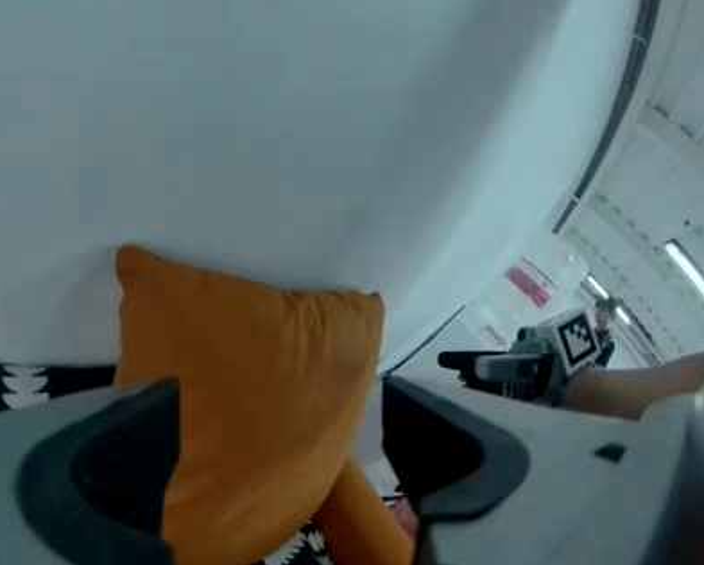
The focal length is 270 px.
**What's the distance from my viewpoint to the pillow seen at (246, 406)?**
Around 20.5 centimetres

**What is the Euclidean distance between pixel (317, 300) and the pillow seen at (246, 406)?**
Around 14.3 centimetres

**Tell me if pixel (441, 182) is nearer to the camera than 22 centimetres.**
No

